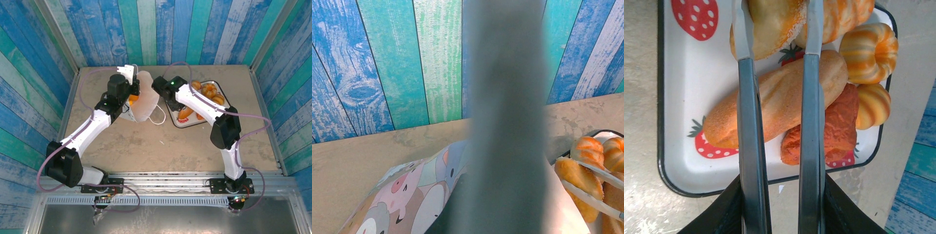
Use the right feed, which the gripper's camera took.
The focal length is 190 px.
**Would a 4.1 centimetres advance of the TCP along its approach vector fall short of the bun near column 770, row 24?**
yes

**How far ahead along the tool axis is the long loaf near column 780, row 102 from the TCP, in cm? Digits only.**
11.0

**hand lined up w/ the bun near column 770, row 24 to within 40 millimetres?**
no

